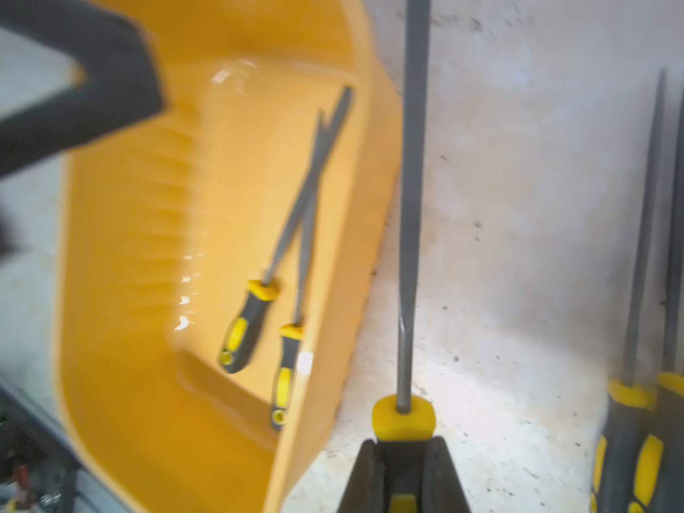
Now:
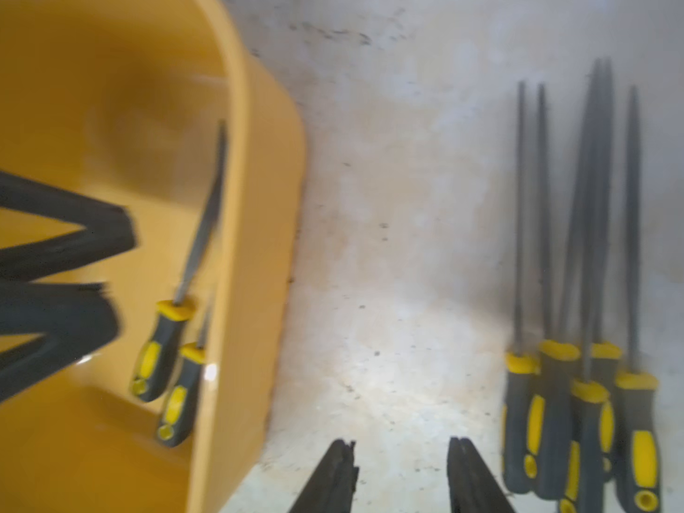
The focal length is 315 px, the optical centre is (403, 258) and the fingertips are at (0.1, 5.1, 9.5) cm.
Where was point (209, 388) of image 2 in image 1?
[302, 371]
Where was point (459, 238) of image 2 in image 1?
[564, 245]
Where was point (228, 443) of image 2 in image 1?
[308, 426]
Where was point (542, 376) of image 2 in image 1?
[659, 414]
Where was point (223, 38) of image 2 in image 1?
[354, 31]
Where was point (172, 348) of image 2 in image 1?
[257, 326]
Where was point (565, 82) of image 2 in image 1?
out of view
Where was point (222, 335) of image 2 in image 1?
[320, 322]
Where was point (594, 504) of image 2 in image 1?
out of view
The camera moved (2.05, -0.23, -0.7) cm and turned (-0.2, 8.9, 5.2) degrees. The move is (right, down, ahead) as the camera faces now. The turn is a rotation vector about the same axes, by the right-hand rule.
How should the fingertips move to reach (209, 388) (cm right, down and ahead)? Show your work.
In image 1: (302, 371)
Lens distortion: small
Corrected for the turn = (302, 371) rotated by (0.2, -8.9, -5.2) degrees = (257, 388)
Parallax in x = 257 − 209 = 48 px
Pixels from centre = 257 − 403 = -146 px
Depth = (focal length × move right − pixels from centre × move ahead) ÷ parallax = (315 × 2.05 − (-146) × (-0.7)) ÷ 48 = (645.75 − 102.2) ÷ 48 = 543.55 ÷ 48 = 11.3 cm
Right of the camera ≈ -7.0 cm
Down from the camera ≈ 4.3 cm
Offset = (right, down, depth) − fingertips = (-7.0, 4.3, 11.3) − (0.1, 5.1, 9.5) = (-7.1, -0.8, 1.8) cm
If I closed now, would that point be between the fingertips? no
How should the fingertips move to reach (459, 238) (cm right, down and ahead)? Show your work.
In image 1: (564, 245)
Lens distortion: small
Corrected for the turn = (564, 245) rotated by (0.2, -8.9, -5.2) degrees = (505, 233)
Parallax in x = 505 − 459 = 46 px
Pixels from centre = 505 − 403 = 102 px
Depth = (focal length × move right − pixels from centre × move ahead) ÷ parallax = (315 × 2.05 − 102 × (-0.7)) ÷ 46 = (645.75 − (-71.4)) ÷ 46 = 717.15 ÷ 46 = 15.6 cm
Right of the camera = (x − centre x) × depth ÷ focal length = (459 − 403) × 15.6 ÷ 315 = 2.8 cm
Down from the camera = (y − centre y) × depth ÷ focal length = (238 − 258) × 15.6 ÷ 315 = -1.0 cm
Offset = (right, down, depth) − fingertips = (2.8, -1.0, 15.6) − (0.1, 5.1, 9.5) = (2.7, -6.1, 6.1) cm
If I closed now, would that point be between the fingertips? no
